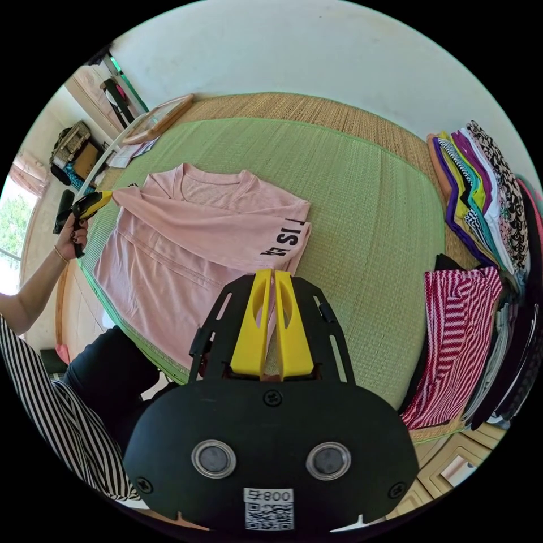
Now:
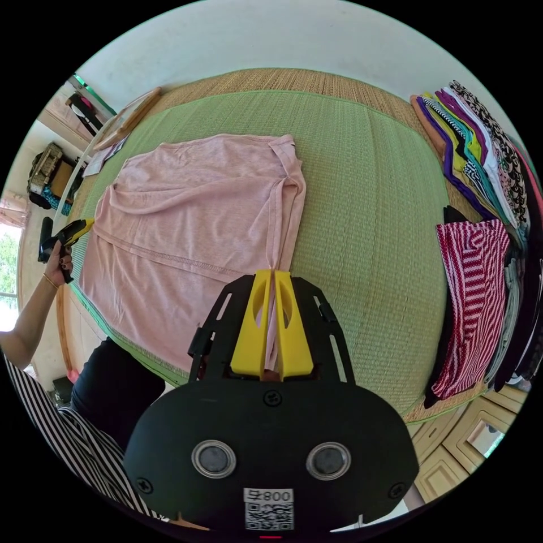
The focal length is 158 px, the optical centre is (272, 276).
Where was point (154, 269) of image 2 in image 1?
[171, 277]
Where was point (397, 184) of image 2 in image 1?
[394, 231]
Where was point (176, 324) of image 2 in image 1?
[184, 327]
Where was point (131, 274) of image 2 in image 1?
[148, 276]
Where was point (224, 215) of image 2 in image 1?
[238, 243]
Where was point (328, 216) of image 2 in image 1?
[324, 257]
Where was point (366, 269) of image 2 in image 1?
[349, 306]
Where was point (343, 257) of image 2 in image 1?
[331, 293]
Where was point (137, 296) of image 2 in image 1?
[151, 297]
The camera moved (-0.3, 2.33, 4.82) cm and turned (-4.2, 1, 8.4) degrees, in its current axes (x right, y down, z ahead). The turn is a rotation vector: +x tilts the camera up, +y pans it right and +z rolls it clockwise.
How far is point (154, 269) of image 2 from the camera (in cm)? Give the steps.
Same point in image 1: (171, 277)
Lens distortion: too large to triangulate
Estimated depth: about 23.1 cm
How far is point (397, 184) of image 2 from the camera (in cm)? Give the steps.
Same point in image 1: (394, 231)
Lens distortion: too large to triangulate
Estimated depth: about 20.6 cm
